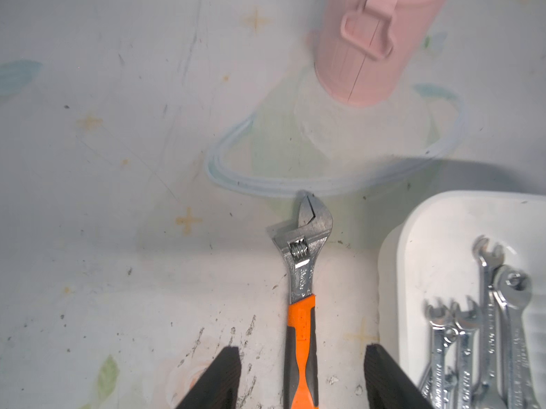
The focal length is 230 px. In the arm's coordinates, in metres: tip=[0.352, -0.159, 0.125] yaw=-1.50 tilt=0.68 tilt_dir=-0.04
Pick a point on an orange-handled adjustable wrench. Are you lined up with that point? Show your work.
Orange-handled adjustable wrench: at (299, 335)
Spot straight below the gripper: (291, 304)
Error right in the image: about 0.006 m
Error up in the image: about -0.023 m
Image right, in the arm's axes = (cos(yaw), sin(yaw)) = (cos(-1.50), sin(-1.50)) = (0.071, -0.997)
Image up, in the arm's axes = (-sin(yaw), cos(yaw)) = (0.997, 0.071)
Move = error right * image right + error up * image up = 0.006 * (0.071, -0.997) + (-0.023) * (0.997, 0.071) = (-0.023, -0.008) m
Target = tip + move = (0.352, -0.159) + (-0.023, -0.008) = (0.329, -0.167) m
Distance to move = sqrt((-0.023)^2 + (-0.008)^2) = 0.024 m
Lined up (within 0.02 m)? 0.024 >= 0.02, so no
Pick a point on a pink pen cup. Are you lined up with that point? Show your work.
Pink pen cup: at (361, 47)
Spot straight below the gripper: (291, 304)
Error right in the image: about 0.050 m
Error up in the image: about 0.183 m
Image right, in the arm's axes = (cos(yaw), sin(yaw)) = (cos(-1.50), sin(-1.50)) = (0.071, -0.997)
Image up, in the arm's axes = (-sin(yaw), cos(yaw)) = (0.997, 0.071)
Move = error right * image right + error up * image up = 0.050 * (0.071, -0.997) + 0.183 * (0.997, 0.071) = (0.186, -0.037) m
Target = tip + move = (0.352, -0.159) + (0.186, -0.037) = (0.538, -0.196) m
Distance to move = sqrt(0.186^2 + (-0.037)^2) = 0.190 m
Lined up (within 0.02 m)? 0.190 >= 0.02, so no
